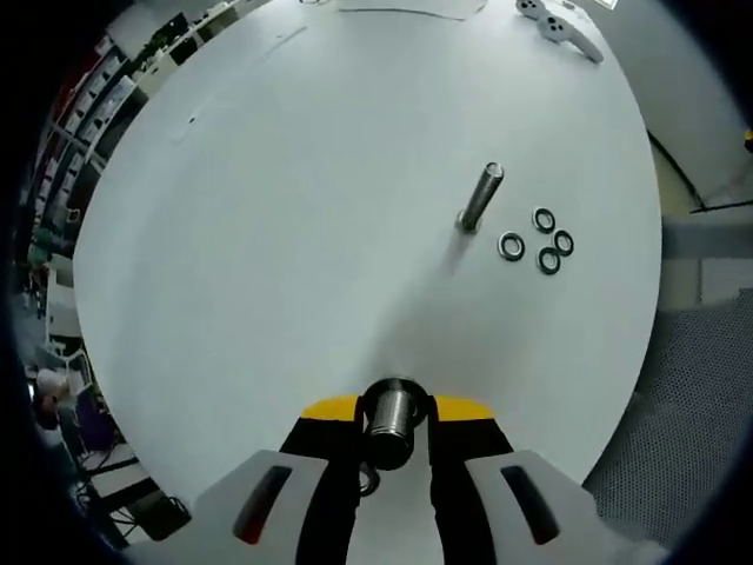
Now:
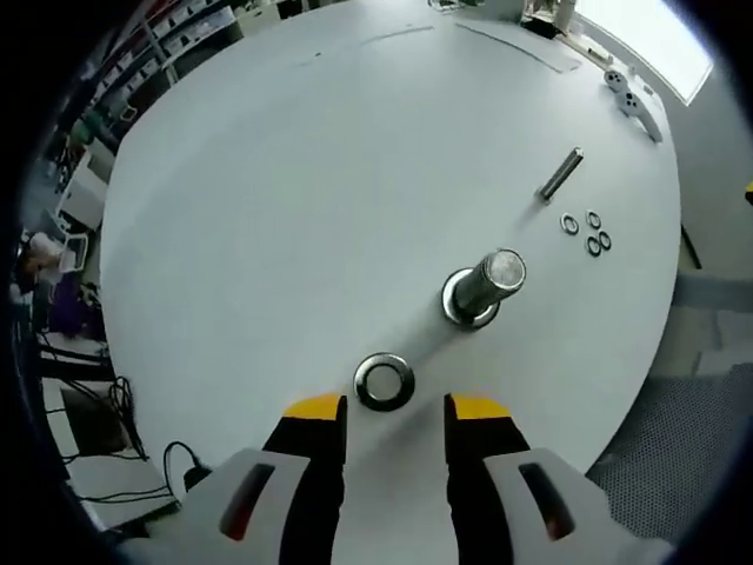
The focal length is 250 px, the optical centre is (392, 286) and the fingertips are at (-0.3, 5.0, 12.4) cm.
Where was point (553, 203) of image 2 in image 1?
[482, 229]
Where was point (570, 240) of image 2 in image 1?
[516, 266]
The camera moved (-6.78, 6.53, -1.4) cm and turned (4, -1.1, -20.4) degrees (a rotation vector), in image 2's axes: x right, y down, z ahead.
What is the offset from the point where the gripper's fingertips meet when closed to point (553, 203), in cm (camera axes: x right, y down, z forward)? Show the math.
In image 1: (482, 229)
Lens distortion: too large to triangulate
Depth ~ 16.9 cm
Right of the camera ~ 13.6 cm
Down from the camera ~ -7.0 cm
From the fingertips = (right, down, depth) - fingertips = (13.6, -7.0, 16.9) - (-0.3, 5.0, 12.4) = (13.9, -12.0, 4.5) cm
Is that point where the fingertips would close? no
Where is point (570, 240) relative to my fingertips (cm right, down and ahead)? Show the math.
In image 1: (516, 266)
Lens distortion: too large to triangulate
Depth ~ 16.0 cm
Right of the camera ~ 14.2 cm
Down from the camera ~ -3.7 cm
From the fingertips = (right, down, depth) - fingertips = (14.2, -3.7, 16.0) - (-0.3, 5.0, 12.4) = (14.5, -8.7, 3.6) cm
Is that point where the fingertips would close? no
